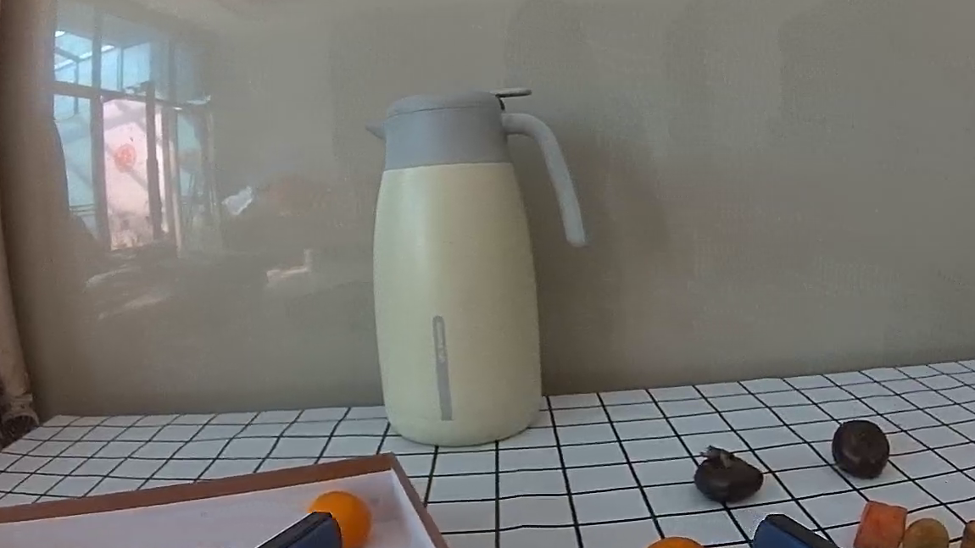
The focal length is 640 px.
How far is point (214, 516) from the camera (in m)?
0.331
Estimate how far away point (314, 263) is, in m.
0.591
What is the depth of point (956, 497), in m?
0.356
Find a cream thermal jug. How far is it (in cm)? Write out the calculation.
Position in the image: (457, 322)
Opposite edges: (472, 92), (487, 441)
Size in the image = √((487 - 472)² + (441 - 92)²) = 349 px
Physical size ≈ 26.9 cm
Depth = focal length · physical size / size in the image = 640 · 26.9 / 349 = 49.3 cm
